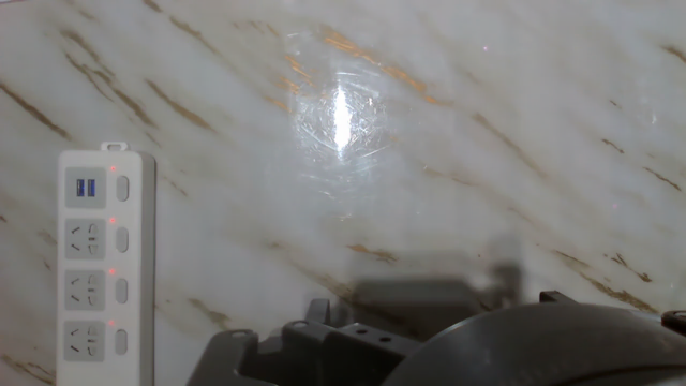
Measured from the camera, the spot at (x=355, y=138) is 42.9 cm away.
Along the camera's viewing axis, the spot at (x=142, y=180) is 40.3 cm out.
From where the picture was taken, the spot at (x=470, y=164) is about 42.9 cm away.
